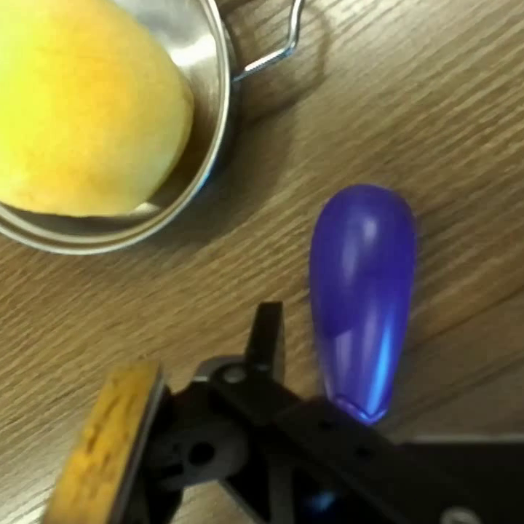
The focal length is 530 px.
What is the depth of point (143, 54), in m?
0.137
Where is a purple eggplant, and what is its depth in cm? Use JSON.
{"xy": [364, 290], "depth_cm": 15.6}
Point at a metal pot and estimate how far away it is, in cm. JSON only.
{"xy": [217, 142], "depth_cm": 15.2}
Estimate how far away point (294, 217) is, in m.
0.183
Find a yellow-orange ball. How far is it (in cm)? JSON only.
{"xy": [52, 108], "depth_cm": 12.8}
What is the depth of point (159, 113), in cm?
14.1
